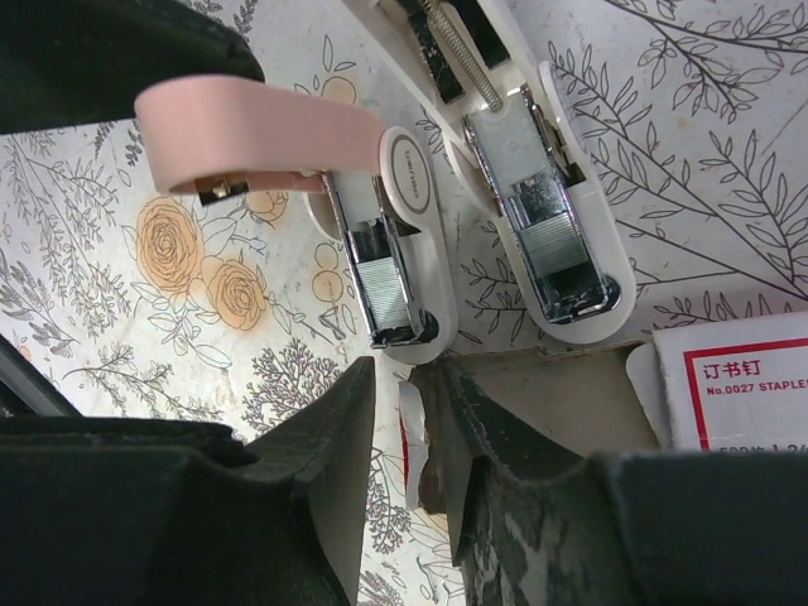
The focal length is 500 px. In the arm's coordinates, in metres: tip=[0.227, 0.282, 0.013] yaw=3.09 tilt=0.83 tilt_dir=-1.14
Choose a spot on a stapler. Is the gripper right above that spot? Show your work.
Stapler: pixel (461, 56)
Spot straight below the gripper: (406, 370)
Gap right in the picture ≈ 0.026 m
Gap up in the picture ≈ 0.078 m
Picture right, in the arm's axes = (cos(yaw), sin(yaw)) = (cos(3.09), sin(3.09)) = (-0.999, 0.052)
Picture up, in the arm's axes = (-sin(yaw), cos(yaw)) = (-0.052, -0.999)
Move = gap right × picture right + gap up × picture up = 0.026 × (-0.999, 0.052) + 0.078 × (-0.052, -0.999) = (-0.030, -0.077) m
Target = tip + move = (0.227, 0.282) + (-0.030, -0.077) = (0.197, 0.205) m
Length of the move = √((-0.030)² + (-0.077)²) = 0.083 m
Lined up (within 0.02 m)? 0.083 ≥ 0.02, so no
